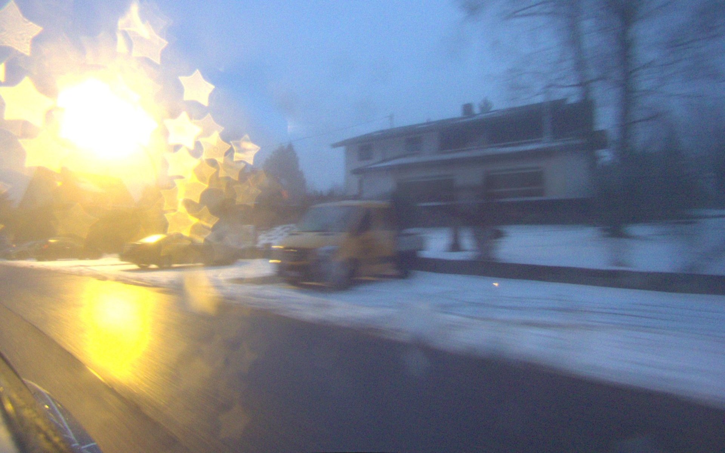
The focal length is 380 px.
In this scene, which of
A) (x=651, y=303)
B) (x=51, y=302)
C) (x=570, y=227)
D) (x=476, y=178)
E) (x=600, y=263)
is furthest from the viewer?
(x=570, y=227)

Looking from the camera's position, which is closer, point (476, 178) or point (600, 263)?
point (600, 263)

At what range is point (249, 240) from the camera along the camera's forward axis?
20.0 m

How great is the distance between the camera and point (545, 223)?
2053 cm

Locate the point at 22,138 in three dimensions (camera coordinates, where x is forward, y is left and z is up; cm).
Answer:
(201, 178, 45)

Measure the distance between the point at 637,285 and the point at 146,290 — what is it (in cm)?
1216

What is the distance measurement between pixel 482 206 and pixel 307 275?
596 cm

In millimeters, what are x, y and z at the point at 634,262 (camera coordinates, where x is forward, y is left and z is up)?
(9486, -6992, -910)

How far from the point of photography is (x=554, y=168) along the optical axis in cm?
2065

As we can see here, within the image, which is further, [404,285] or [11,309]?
[404,285]

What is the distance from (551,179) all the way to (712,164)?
44.5 ft

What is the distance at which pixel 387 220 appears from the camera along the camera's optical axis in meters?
10.9

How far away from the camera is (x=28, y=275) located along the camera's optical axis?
14865mm

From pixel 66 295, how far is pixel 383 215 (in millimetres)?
8348

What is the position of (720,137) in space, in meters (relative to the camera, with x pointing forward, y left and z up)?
(7.63, -7.37, 1.72)

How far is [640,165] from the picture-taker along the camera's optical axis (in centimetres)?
1260

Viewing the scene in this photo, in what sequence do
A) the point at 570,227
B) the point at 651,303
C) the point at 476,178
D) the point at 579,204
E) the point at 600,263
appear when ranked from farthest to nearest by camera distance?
the point at 579,204
the point at 570,227
the point at 476,178
the point at 600,263
the point at 651,303

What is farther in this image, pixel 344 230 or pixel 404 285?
pixel 404 285

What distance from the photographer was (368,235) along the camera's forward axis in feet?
32.0

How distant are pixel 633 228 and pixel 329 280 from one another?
11.5 m

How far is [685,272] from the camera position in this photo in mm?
8314

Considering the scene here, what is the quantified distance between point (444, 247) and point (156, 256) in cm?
1167

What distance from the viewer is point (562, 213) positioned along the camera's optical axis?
2147 centimetres
